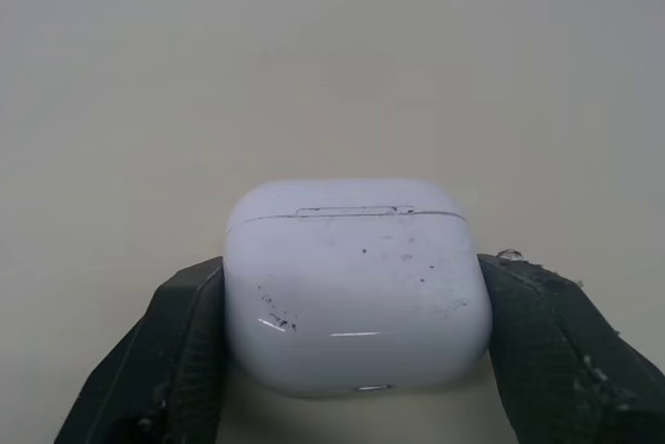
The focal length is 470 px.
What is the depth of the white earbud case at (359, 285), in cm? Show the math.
Physical size ≈ 4.7 cm
Opposite edges: (225, 293), (483, 279)
Apparent size = sqrt((483 - 225)^2 + (293 - 279)^2) = 258 px
Distance = focal length * physical size / apparent size = 470 * 4.7 / 258 = 8.6 cm
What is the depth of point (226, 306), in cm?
8.4
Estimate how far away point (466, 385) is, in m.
0.097
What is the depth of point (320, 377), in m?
0.081
